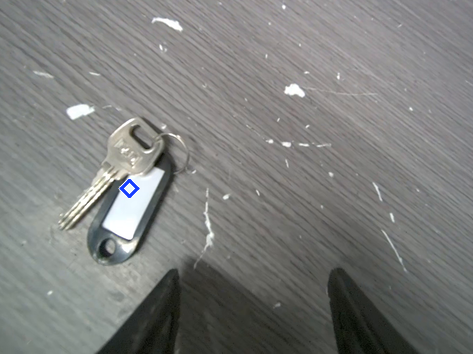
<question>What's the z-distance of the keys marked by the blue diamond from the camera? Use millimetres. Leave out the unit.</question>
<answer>102</answer>
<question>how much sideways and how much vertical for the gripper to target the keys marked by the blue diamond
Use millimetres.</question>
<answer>57 left and 27 up</answer>
